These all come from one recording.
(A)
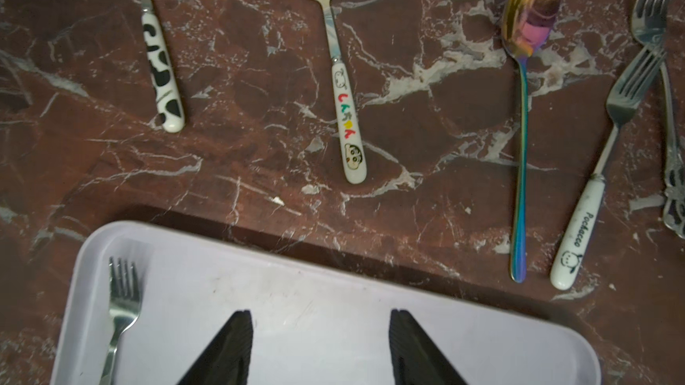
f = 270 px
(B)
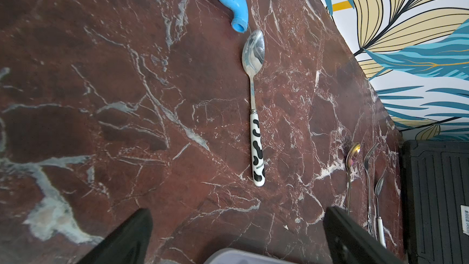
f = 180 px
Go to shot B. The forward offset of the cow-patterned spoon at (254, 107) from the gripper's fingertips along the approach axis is 14.9 centimetres.
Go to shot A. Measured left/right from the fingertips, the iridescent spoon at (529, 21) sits 14.6 centimetres to the right.
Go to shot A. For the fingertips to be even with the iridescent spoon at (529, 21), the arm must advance 15.0 centimetres.
